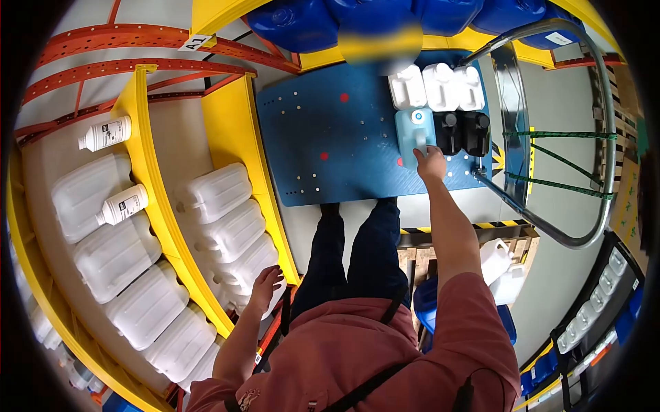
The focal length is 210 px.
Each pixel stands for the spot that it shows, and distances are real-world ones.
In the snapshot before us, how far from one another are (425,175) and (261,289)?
0.510 metres

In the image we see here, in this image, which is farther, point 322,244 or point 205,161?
point 205,161

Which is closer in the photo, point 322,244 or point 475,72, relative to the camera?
point 475,72

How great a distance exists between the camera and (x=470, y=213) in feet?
3.620

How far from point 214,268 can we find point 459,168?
52.99 inches

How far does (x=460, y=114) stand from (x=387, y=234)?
499 millimetres

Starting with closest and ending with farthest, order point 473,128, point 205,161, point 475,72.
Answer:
point 475,72
point 473,128
point 205,161

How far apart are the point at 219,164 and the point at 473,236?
57.17 inches

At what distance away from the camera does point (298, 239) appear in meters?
1.417

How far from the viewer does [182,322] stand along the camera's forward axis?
0.575 m

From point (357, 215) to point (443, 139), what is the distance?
68.7cm

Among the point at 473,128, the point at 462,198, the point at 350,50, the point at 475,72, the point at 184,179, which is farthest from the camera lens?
the point at 462,198

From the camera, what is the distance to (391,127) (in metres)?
0.827

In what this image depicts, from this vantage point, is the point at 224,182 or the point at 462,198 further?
the point at 462,198

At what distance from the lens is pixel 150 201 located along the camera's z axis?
52.1 centimetres

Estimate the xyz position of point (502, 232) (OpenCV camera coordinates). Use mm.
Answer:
(1080, 195, 1016)

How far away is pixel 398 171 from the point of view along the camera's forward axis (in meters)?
0.885

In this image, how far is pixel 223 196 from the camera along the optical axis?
0.961 m

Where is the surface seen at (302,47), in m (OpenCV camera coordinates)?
(-0.150, -0.759, 0.824)

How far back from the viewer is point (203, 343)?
0.633 m

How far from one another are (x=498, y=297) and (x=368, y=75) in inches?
57.79

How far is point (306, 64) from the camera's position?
0.865 metres

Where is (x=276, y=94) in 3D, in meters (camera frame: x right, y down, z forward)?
(-0.277, -0.525, 0.912)
